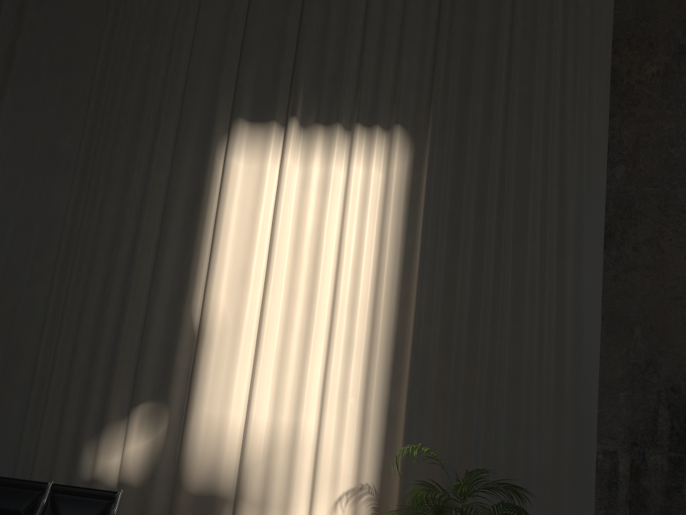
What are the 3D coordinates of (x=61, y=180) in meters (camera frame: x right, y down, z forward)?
(-2.86, -0.77, 6.49)

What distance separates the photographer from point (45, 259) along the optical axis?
624 centimetres

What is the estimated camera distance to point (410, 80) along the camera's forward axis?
6331 mm

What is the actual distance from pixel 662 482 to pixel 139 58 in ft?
21.2

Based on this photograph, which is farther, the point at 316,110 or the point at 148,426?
the point at 316,110

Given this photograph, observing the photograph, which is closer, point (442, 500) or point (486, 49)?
point (442, 500)

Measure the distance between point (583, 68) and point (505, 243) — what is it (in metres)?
1.88

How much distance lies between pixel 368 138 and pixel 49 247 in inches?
132

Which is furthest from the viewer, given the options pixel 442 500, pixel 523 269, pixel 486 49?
pixel 486 49

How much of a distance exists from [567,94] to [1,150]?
5711 mm

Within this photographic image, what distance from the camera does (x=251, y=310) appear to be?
5.80 m

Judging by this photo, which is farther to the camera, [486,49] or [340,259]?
[486,49]

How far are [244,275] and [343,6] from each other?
9.68ft

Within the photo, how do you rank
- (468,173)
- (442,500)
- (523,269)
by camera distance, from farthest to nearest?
(468,173), (523,269), (442,500)

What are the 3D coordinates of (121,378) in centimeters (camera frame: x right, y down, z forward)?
(-209, 113, 574)

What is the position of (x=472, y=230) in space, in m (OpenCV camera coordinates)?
(1.18, -0.24, 5.77)

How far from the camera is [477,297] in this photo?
5.52 metres

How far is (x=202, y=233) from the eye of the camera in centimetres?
610

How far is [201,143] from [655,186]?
171 inches

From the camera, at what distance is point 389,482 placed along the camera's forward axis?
16.9 feet

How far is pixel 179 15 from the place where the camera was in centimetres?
687

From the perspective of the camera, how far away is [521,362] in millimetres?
5293

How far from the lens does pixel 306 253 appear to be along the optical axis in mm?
5904
